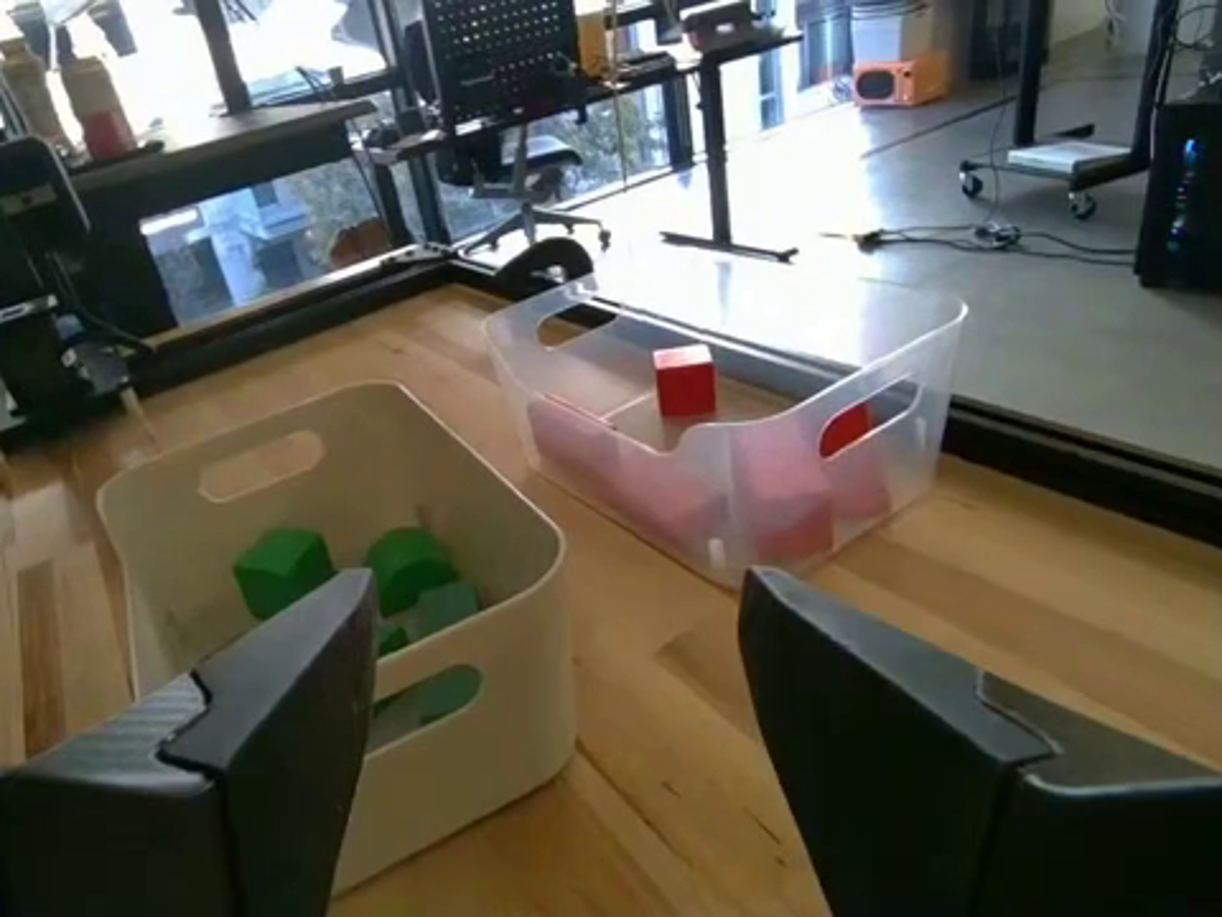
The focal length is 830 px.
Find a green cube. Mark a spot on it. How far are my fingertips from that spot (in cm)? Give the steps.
Where the fingertips would meet: at (571, 601), depth ~ 10.9 cm
Green cube: at (283, 569), depth ~ 35.9 cm
Forward = object depth - fingertip depth = 35.9 - 10.9 = 25.0 cm
Right of the fingertips ~ -10.0 cm
Down from the fingertips ~ 2.9 cm
Straight-line distance = sqrt(forward**2 + right**2 + down**2) = sqrt(25.0**2 + (-10.0)**2 + 2.9**2) = 27.1 cm
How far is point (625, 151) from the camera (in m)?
4.280
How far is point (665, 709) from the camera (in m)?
0.290
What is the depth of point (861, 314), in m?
0.399
